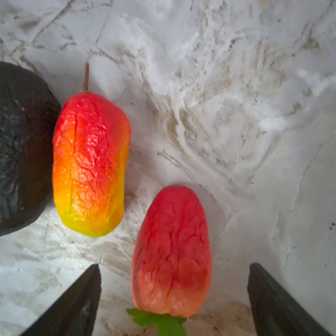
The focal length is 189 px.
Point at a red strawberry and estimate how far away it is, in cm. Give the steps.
Location: (171, 252)
Edges: (134, 247), (211, 254)
Apparent span = sqrt((211 - 134)**2 + (254 - 247)**2) = 77 px
Real span ~ 4.7 cm
Depth = focal length * real span / apparent span = 189 * 4.7 / 77 = 11.5 cm
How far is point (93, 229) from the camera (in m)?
0.105
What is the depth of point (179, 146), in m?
0.141
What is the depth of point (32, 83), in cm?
9.9
